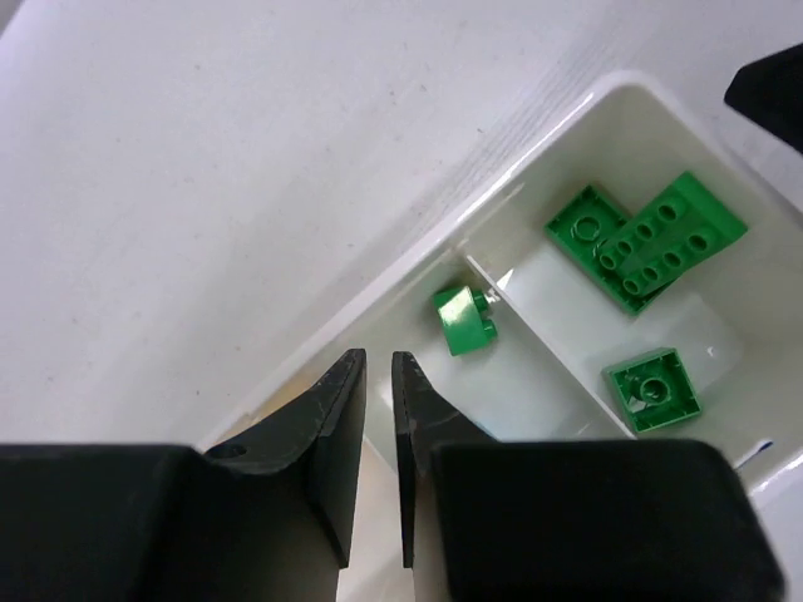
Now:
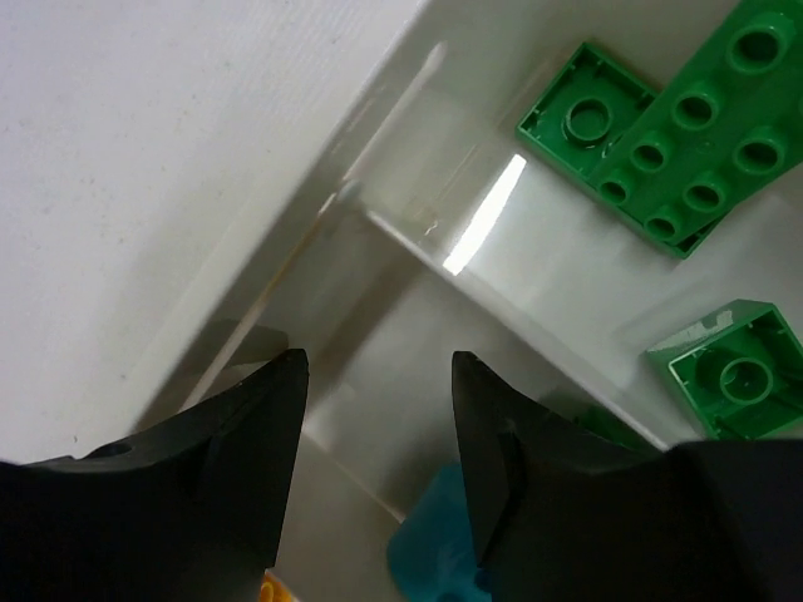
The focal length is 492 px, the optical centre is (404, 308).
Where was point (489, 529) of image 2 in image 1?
on the gripper
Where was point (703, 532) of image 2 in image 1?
on the gripper
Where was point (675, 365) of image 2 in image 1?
moved
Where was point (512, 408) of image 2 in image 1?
on the gripper
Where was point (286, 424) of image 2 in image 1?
on the gripper
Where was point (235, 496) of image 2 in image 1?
on the gripper
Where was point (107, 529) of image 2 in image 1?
on the gripper
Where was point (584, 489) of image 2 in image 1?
on the gripper
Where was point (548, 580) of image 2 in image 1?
on the gripper
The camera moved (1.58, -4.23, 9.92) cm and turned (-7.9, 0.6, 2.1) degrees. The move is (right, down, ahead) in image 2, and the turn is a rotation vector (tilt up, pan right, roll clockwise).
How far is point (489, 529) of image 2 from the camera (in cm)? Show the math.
In image 1: it moves with the camera, so can't triangulate
Estimated depth ≈ 9.2 cm
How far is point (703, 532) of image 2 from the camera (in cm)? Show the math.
In image 1: it moves with the camera, so can't triangulate
Estimated depth ≈ 3.4 cm
